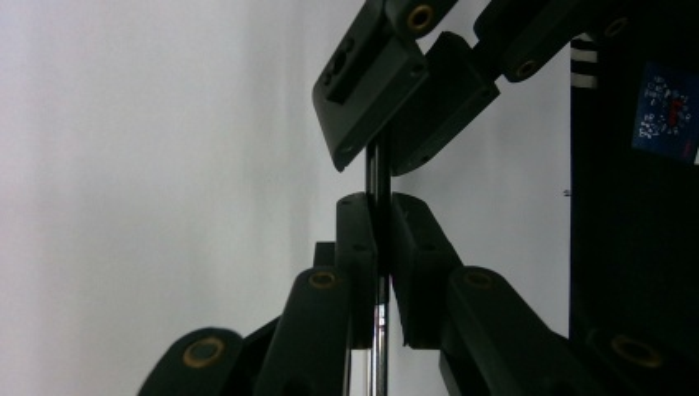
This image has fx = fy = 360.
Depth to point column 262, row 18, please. 16 centimetres.
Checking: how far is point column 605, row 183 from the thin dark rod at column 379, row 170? 18 centimetres.
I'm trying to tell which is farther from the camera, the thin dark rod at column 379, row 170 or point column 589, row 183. Point column 589, row 183.
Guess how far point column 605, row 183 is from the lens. 21 centimetres.
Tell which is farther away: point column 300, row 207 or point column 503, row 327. Point column 300, row 207.
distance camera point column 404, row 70 7 centimetres.
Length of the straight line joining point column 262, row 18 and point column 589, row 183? 20 centimetres.
